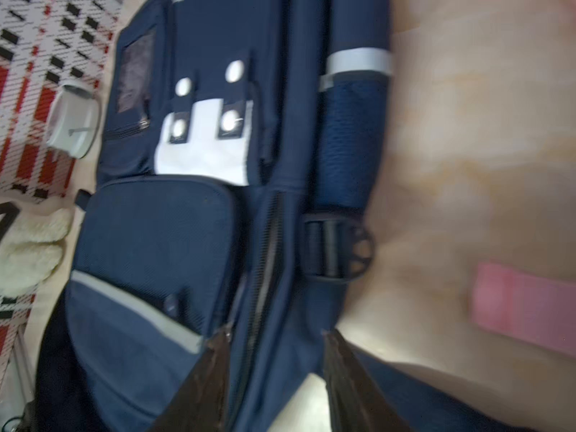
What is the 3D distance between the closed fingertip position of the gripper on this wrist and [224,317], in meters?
0.06

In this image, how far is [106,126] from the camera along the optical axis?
29.0 cm

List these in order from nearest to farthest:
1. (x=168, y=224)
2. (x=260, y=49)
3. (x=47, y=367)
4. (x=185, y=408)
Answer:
(x=185, y=408) < (x=260, y=49) < (x=168, y=224) < (x=47, y=367)

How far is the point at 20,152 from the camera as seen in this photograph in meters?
0.45

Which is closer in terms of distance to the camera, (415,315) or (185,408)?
(185,408)

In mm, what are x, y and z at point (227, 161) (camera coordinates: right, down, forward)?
(-43, -36, 168)

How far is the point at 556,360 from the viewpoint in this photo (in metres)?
0.10

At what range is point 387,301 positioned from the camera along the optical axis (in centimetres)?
13.8

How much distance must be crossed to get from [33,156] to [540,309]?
2.471ft

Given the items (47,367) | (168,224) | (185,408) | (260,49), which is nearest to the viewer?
(185,408)

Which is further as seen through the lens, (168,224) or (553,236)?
(168,224)

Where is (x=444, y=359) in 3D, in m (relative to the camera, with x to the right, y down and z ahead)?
(0.074, 0.063, 0.121)

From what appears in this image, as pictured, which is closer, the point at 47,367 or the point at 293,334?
the point at 293,334

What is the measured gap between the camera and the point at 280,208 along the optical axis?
5.54 inches

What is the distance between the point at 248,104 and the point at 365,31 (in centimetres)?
7.8

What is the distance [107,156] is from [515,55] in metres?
0.36

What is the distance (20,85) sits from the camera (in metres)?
0.44

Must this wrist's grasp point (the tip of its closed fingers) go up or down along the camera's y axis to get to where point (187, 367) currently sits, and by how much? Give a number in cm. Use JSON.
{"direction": "down", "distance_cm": 3.8}

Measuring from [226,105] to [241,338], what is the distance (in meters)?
0.15

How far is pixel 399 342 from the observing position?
0.13 metres

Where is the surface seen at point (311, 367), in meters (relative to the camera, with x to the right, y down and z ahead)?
(0.013, 0.080, 0.139)

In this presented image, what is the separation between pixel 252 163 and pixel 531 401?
165mm

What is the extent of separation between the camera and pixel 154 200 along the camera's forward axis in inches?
8.05

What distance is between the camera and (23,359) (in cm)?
44.1

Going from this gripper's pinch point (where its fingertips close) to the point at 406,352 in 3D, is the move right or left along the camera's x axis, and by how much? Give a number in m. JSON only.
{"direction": "right", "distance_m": 0.067}

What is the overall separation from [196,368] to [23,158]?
2.170ft

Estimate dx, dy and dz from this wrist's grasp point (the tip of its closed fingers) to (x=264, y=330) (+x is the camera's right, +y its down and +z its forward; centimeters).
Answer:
(-0.7, 0.9, 3.9)
